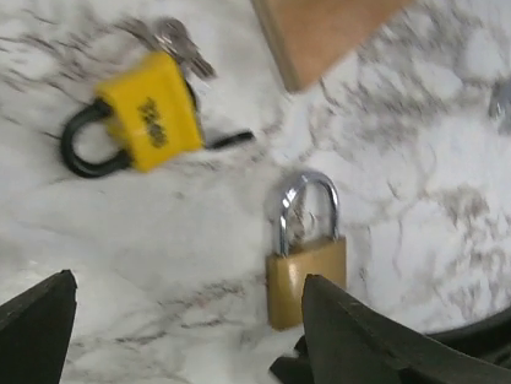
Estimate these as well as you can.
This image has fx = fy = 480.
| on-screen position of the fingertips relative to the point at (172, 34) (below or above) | Below. |
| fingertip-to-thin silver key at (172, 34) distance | 5.9 in. |
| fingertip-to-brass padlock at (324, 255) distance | 7.5 in. |
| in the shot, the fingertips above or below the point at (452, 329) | Above. |
